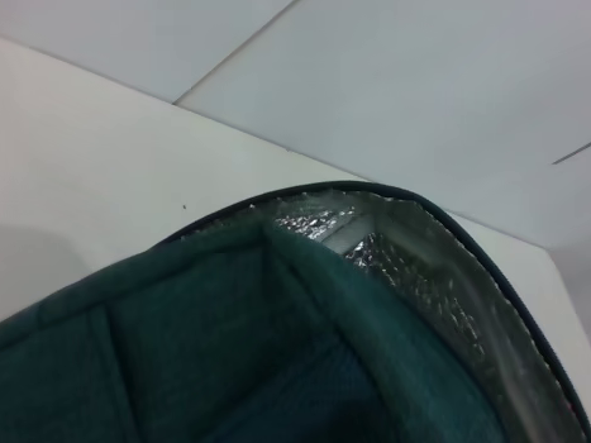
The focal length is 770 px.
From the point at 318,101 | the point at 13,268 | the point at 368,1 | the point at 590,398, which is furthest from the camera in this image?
the point at 590,398

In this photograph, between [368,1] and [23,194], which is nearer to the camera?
[23,194]

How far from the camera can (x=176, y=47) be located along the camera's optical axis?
0.44 metres

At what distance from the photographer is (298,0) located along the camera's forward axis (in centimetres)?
42.5

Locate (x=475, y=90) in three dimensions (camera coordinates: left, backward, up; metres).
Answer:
(-0.127, -0.559, 0.093)

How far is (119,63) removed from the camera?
0.44m

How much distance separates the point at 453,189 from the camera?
0.71 m

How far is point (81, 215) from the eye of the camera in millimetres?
377

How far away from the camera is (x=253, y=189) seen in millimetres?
511

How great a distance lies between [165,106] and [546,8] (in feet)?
0.79

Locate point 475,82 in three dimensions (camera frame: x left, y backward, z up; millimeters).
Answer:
(-125, -548, 97)

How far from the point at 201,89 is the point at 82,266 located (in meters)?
0.16

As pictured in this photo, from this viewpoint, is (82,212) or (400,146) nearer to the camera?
(82,212)

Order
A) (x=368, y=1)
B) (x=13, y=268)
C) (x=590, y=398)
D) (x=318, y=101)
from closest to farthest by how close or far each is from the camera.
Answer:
(x=13, y=268), (x=368, y=1), (x=318, y=101), (x=590, y=398)

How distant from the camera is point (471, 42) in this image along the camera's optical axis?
502 mm

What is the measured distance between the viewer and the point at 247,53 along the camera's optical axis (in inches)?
18.02

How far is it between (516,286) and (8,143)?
58.6 centimetres

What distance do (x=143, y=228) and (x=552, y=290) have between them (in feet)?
2.03

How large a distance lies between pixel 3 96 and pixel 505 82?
0.35 m

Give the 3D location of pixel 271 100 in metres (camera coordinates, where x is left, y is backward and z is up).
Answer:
(0.016, -0.509, 0.080)

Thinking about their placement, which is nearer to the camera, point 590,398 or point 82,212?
point 82,212

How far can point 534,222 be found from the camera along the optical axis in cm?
83.0

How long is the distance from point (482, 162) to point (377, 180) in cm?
9.3
